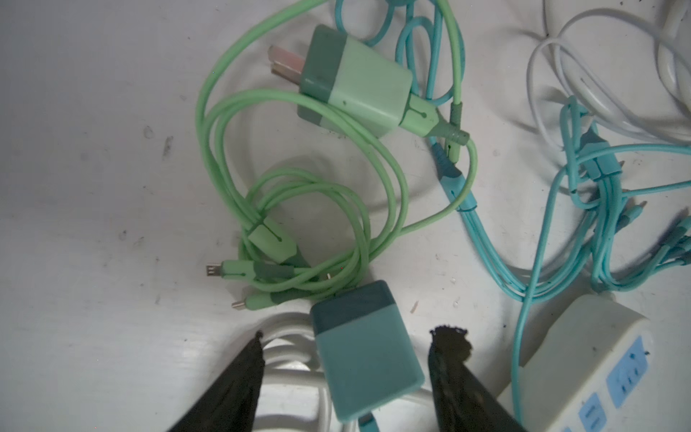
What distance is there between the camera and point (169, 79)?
0.394ft

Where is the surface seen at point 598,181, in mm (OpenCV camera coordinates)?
(170, -18, 162)

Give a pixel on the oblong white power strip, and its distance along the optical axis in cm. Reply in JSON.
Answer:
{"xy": [583, 373], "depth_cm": 13.8}

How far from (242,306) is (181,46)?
128 millimetres

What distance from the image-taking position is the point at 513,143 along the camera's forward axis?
16.1cm

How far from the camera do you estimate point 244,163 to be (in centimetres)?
12.8

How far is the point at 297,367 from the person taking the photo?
0.14m

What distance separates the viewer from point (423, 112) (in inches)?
4.53

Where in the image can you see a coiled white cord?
[288,351]

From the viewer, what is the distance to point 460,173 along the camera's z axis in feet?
0.46

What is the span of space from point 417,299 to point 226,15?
182mm

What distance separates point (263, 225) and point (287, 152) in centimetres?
4.0

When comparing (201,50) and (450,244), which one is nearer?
(201,50)

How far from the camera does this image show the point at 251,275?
113 mm

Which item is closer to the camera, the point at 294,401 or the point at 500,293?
the point at 294,401

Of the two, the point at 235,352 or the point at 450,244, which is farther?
the point at 450,244

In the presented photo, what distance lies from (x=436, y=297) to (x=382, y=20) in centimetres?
15.9

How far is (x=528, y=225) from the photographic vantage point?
0.17 meters

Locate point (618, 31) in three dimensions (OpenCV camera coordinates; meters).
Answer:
(0.200, -0.122, 0.177)

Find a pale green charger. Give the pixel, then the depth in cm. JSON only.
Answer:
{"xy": [359, 82], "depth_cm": 10.1}
